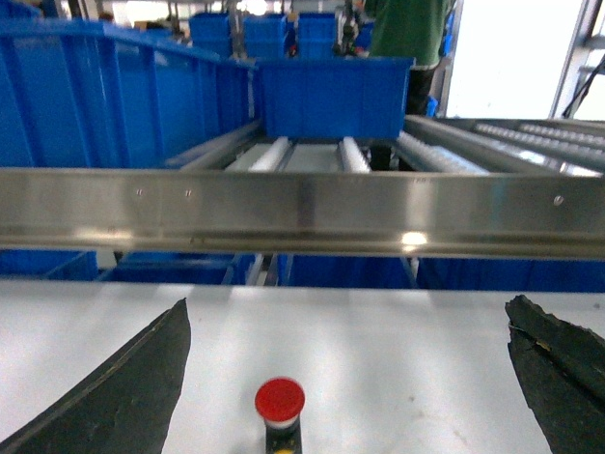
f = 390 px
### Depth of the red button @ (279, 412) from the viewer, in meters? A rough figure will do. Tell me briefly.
The depth is 0.29m.

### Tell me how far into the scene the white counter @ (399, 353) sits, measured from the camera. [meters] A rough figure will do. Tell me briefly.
0.43m from the camera.

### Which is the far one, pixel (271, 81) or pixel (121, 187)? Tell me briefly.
The farther one is pixel (271, 81).

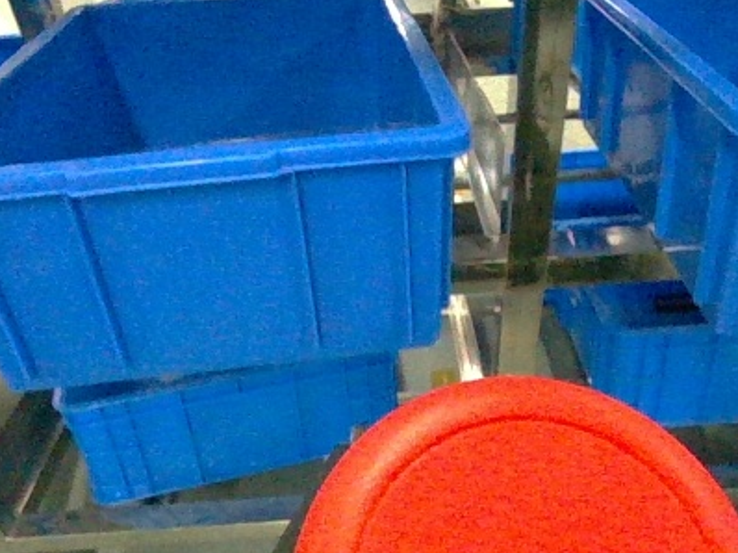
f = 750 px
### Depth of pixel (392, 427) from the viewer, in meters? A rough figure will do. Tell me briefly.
The depth is 0.07m.

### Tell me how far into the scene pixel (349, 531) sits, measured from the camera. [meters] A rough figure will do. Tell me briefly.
0.06m from the camera.

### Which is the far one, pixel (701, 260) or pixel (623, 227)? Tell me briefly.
The farther one is pixel (623, 227).

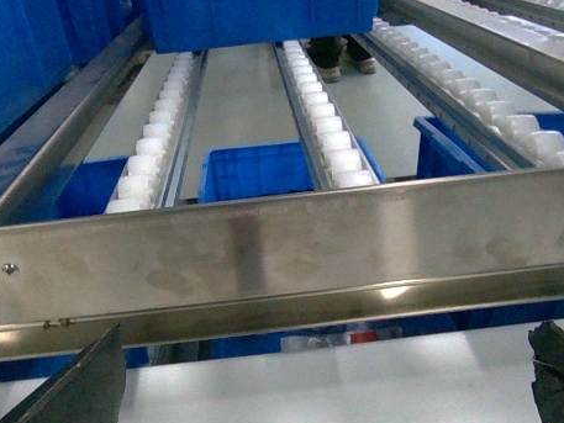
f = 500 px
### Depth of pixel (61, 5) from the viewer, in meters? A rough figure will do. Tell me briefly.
The depth is 0.62m.

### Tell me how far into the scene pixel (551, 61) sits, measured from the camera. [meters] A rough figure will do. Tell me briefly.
0.49m from the camera.

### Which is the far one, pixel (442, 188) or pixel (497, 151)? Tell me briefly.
The farther one is pixel (497, 151).

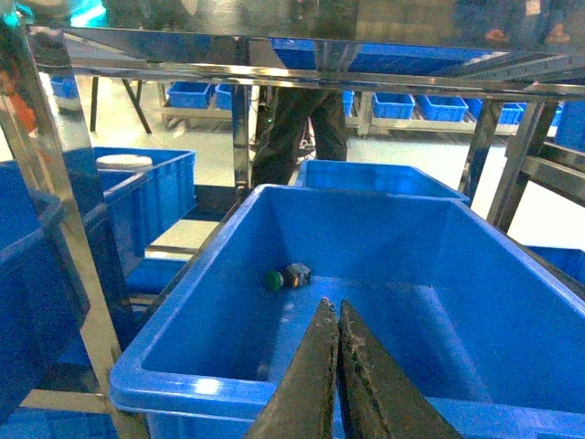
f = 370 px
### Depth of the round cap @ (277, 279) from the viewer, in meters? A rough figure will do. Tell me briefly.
The depth is 0.63m.

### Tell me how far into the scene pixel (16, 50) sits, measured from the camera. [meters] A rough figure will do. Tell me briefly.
0.24m from the camera.

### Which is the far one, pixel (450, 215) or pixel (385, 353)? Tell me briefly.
The farther one is pixel (450, 215).

